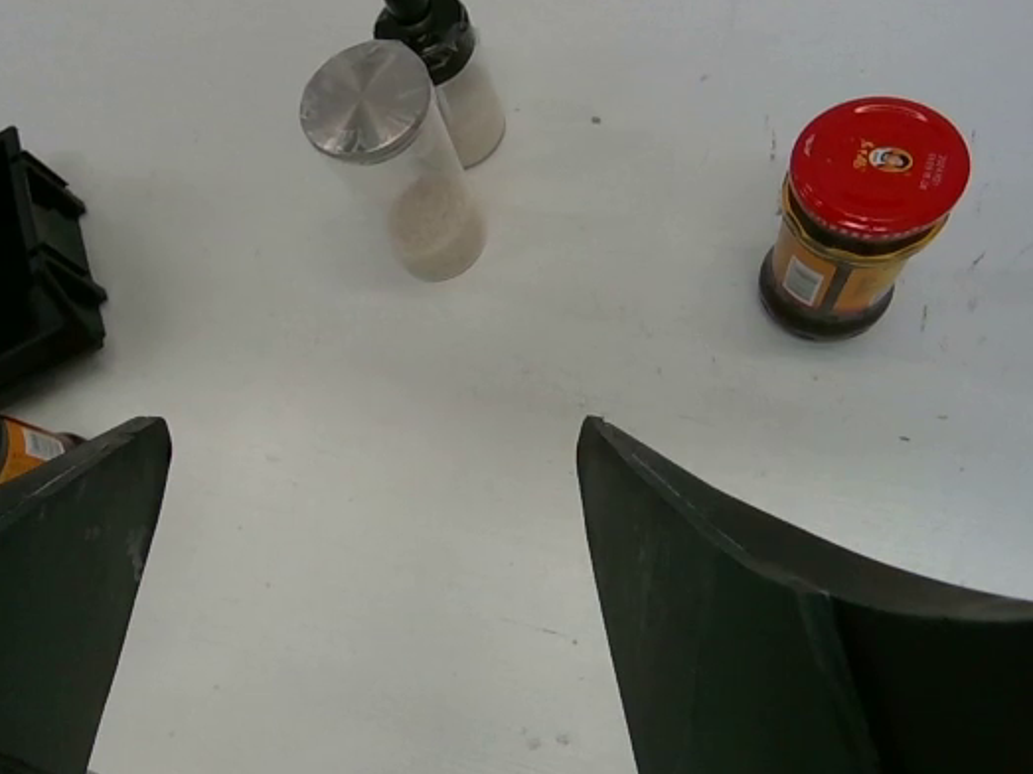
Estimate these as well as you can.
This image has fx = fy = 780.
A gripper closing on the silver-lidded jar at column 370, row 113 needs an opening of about 6 centimetres.
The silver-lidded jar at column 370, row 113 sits 38 centimetres from the camera.
